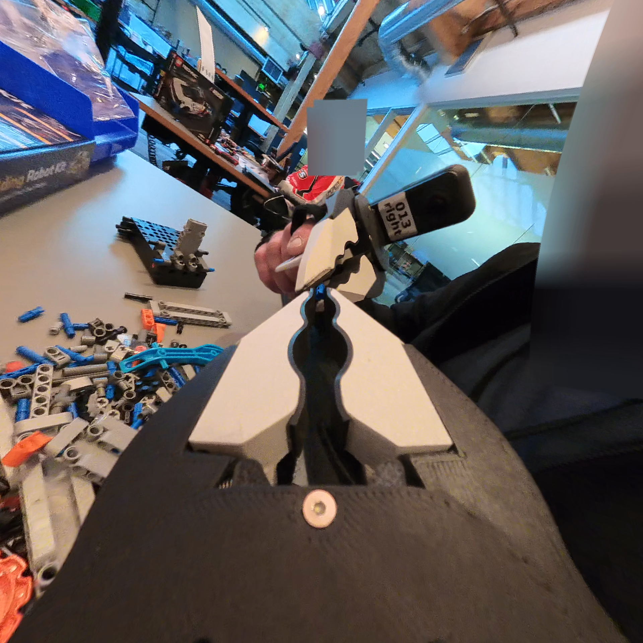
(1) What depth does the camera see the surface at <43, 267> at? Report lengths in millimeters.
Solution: 240 millimeters
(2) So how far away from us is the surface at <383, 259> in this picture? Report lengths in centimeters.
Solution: 25.0 centimeters
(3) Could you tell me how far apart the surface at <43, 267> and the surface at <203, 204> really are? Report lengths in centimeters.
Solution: 42.0 centimeters
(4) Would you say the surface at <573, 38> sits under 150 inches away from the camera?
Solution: Yes
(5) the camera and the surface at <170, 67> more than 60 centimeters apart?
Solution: Yes
